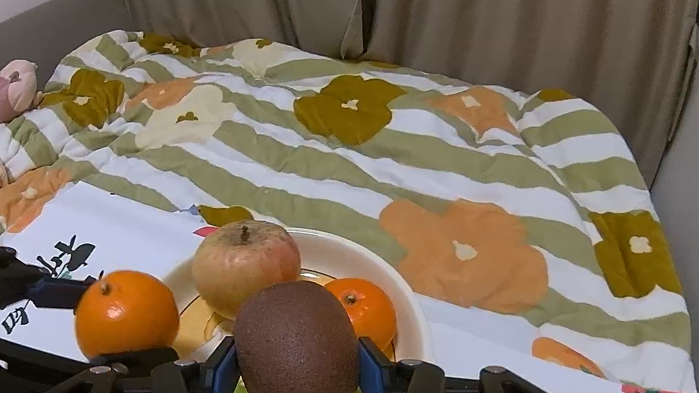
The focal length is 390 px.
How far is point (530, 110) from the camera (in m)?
0.830
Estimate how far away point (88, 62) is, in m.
1.072
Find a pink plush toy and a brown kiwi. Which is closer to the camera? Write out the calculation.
Pink plush toy: pixel (9, 93), depth ≈ 81.3 cm
Brown kiwi: pixel (295, 340), depth ≈ 12.3 cm
Comparison: 12.3 < 81.3
Closer to the camera: brown kiwi
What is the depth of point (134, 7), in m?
1.350
